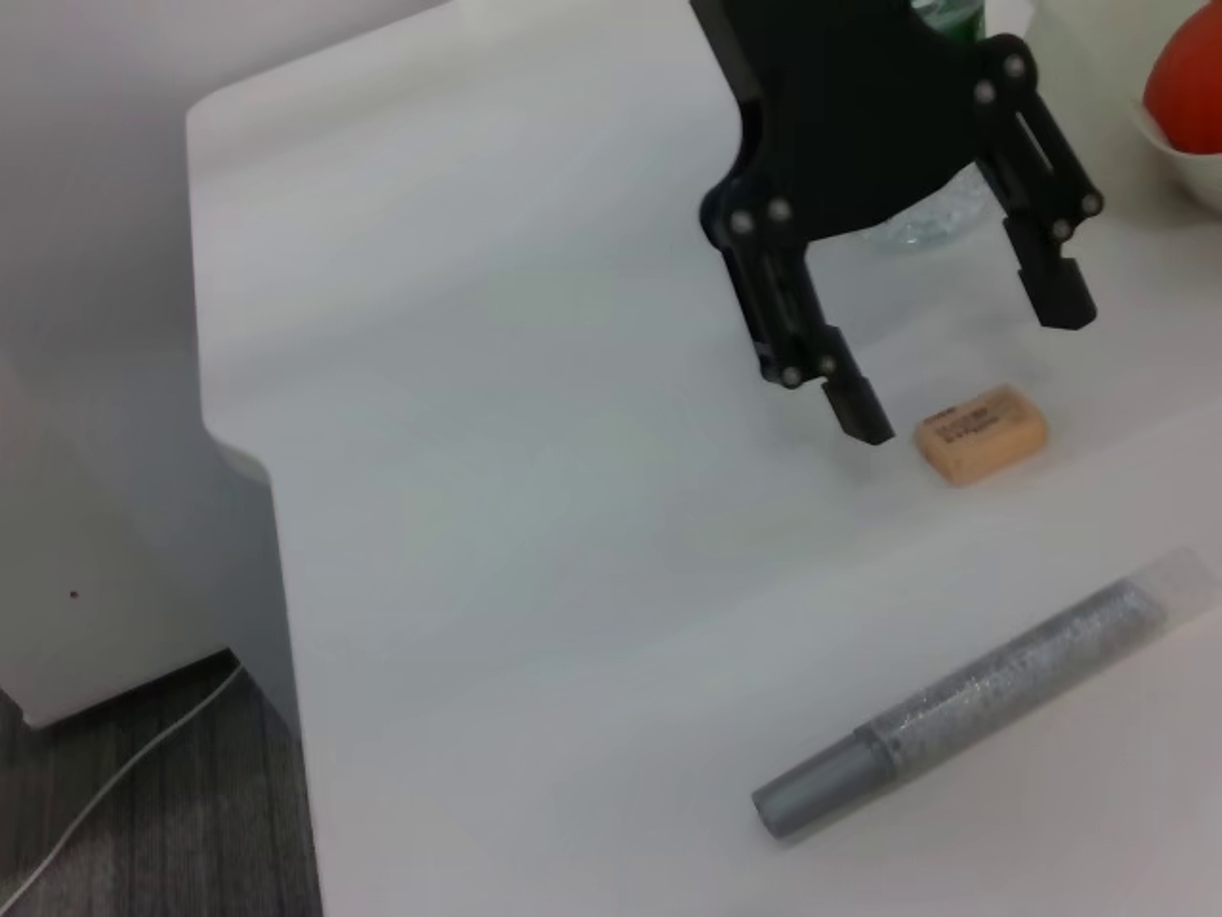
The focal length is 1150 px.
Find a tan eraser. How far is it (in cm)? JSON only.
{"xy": [984, 430], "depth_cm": 34.4}
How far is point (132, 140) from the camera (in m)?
0.786
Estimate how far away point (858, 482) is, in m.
0.356
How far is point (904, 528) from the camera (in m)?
0.338
